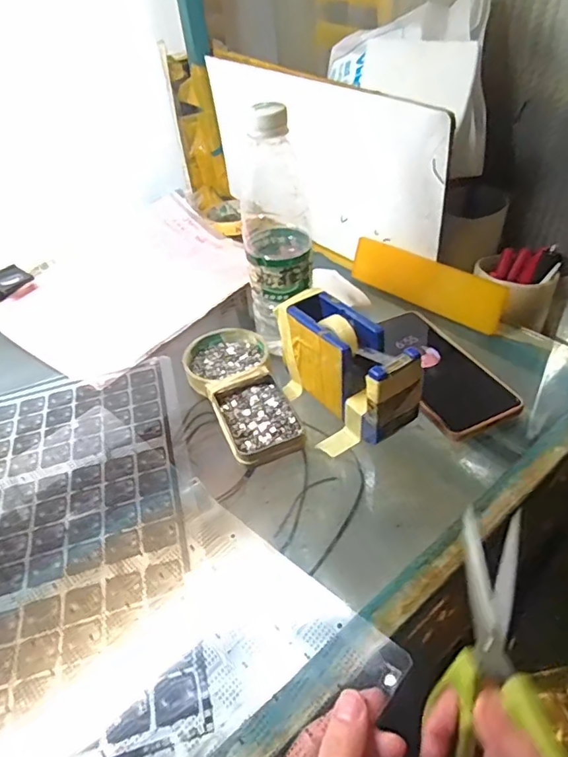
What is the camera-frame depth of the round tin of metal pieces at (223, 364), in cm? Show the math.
Edges: (187, 381), (260, 337)
Real size across the line of sight ≈ 8.5 cm
Apparent size = √((260 − 187)² + (381 − 337)²) = 85 px
Focal length ≈ 510 px
Depth = focal length × real size / apparent size = 510 × 8.5 / 85 = 51.0 cm
